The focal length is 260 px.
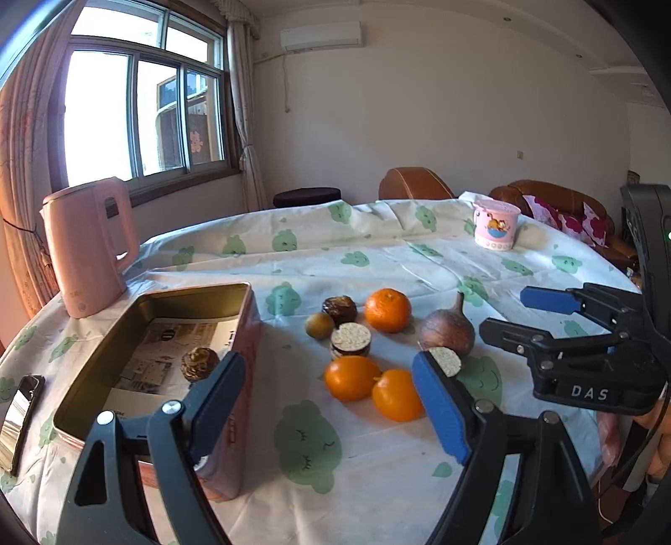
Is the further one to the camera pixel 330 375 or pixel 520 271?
pixel 520 271

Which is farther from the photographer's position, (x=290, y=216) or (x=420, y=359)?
(x=290, y=216)

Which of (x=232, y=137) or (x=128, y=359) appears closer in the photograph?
(x=128, y=359)

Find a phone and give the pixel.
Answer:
(18, 419)

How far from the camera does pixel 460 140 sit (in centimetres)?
200.3

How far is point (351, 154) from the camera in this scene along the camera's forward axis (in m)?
2.264

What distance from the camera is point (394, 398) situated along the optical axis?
148mm

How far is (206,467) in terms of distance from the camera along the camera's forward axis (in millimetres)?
92

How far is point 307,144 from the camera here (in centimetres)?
225.1

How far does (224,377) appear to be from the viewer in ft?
0.302

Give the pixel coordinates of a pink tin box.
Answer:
[245,349]

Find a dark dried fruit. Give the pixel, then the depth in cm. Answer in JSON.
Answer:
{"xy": [339, 309], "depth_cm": 25.2}

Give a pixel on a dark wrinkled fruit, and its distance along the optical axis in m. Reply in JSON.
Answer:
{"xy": [200, 364], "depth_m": 0.185}

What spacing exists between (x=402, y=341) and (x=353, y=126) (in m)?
2.479

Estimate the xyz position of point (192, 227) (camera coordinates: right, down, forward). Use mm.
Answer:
(-266, -116, 446)

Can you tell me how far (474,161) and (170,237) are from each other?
271.7 cm

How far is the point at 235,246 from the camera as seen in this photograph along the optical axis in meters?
0.431

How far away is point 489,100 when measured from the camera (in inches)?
66.97

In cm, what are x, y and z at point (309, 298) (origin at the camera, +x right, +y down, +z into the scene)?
(-2.3, 1.4, 30.6)

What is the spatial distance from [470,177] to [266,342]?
2.731 m

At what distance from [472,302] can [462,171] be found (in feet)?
8.315

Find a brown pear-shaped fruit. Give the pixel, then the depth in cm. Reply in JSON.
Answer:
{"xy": [446, 330], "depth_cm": 18.3}

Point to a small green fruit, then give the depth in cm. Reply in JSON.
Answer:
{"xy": [319, 325], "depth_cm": 23.3}
